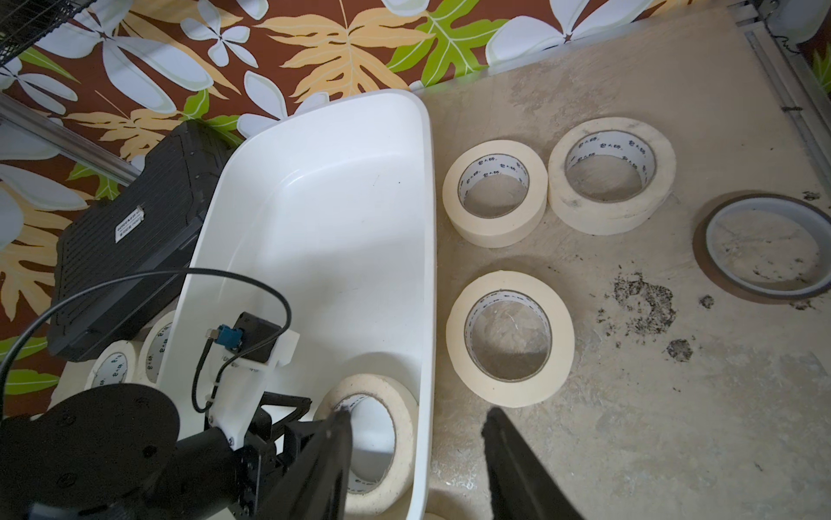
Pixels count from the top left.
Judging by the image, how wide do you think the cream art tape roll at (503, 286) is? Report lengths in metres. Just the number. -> 0.11
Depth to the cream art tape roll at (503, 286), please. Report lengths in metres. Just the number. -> 0.29
